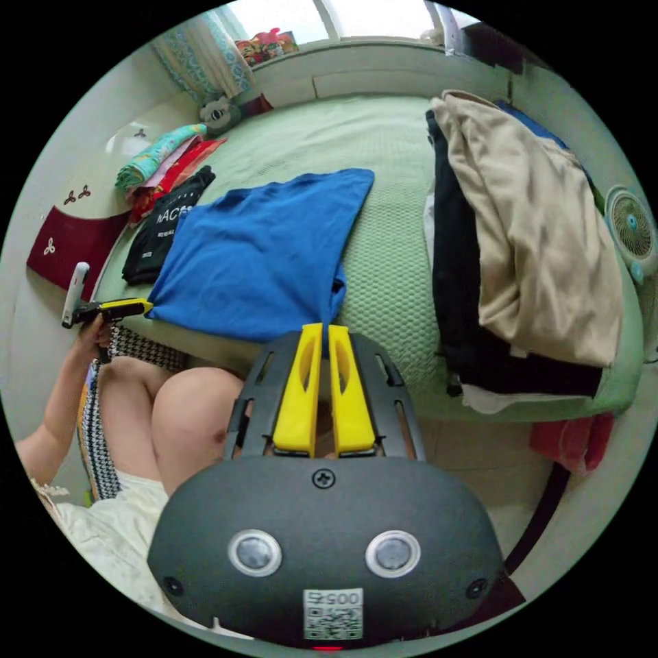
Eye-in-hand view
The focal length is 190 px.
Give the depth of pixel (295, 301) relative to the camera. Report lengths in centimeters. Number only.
25.5
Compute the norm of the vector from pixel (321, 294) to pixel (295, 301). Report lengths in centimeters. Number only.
4.3
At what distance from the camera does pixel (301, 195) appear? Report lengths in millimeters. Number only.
314
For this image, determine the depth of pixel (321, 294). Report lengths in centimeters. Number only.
23.2
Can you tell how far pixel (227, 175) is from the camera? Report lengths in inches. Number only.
18.2
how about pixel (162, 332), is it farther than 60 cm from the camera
no
